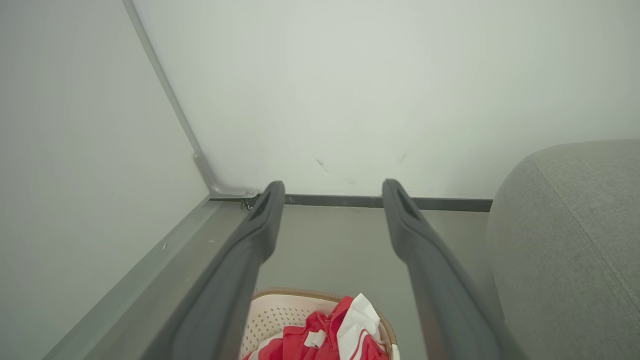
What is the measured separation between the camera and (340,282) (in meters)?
0.67

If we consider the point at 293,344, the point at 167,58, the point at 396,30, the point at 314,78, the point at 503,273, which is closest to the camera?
the point at 503,273

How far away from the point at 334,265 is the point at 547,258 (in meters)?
0.50

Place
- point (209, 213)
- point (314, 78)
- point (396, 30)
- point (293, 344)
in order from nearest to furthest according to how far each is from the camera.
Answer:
point (293, 344), point (396, 30), point (314, 78), point (209, 213)

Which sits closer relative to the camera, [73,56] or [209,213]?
[73,56]

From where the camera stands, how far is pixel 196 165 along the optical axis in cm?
95.3

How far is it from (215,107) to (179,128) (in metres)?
0.17

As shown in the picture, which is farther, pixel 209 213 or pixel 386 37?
pixel 209 213

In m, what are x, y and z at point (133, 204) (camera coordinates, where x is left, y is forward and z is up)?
(0.564, 0.725, -0.019)

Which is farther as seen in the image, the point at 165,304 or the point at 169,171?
the point at 169,171

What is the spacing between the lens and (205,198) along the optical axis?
3.261 ft

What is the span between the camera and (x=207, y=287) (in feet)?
0.22

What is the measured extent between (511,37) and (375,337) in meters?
0.64

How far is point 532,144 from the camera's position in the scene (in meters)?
0.61

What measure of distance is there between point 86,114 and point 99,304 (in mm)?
497

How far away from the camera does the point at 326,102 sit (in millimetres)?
707

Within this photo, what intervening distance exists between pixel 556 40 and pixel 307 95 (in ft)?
1.84

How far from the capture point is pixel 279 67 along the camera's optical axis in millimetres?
689

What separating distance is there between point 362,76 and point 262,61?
28.5 cm

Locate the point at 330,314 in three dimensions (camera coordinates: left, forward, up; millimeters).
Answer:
(-13, 472, -220)

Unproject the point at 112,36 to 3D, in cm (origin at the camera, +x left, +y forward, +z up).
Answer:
(59.3, 66.8, 45.5)

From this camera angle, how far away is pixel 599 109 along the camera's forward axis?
52.5cm

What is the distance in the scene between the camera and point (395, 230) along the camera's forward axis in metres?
0.09
